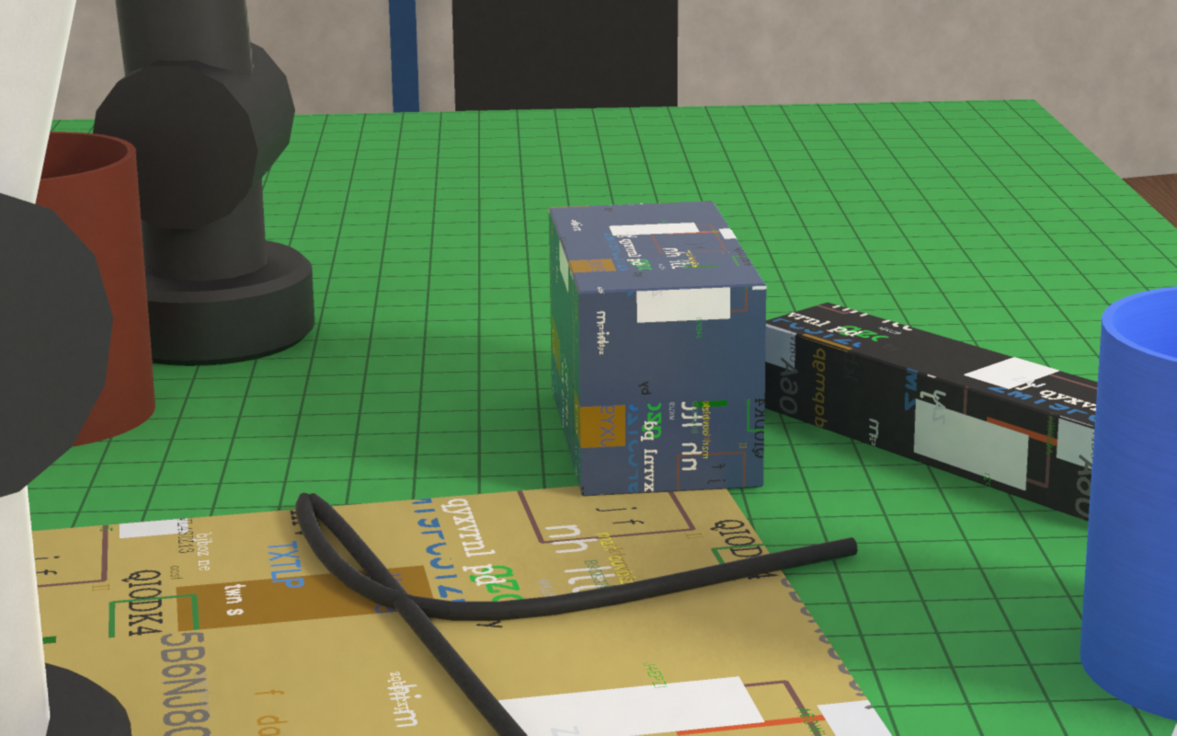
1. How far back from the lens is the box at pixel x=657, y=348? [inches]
33.3
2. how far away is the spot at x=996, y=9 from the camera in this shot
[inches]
148.2
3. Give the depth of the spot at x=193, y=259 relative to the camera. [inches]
40.1
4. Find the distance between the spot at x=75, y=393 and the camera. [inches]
22.4
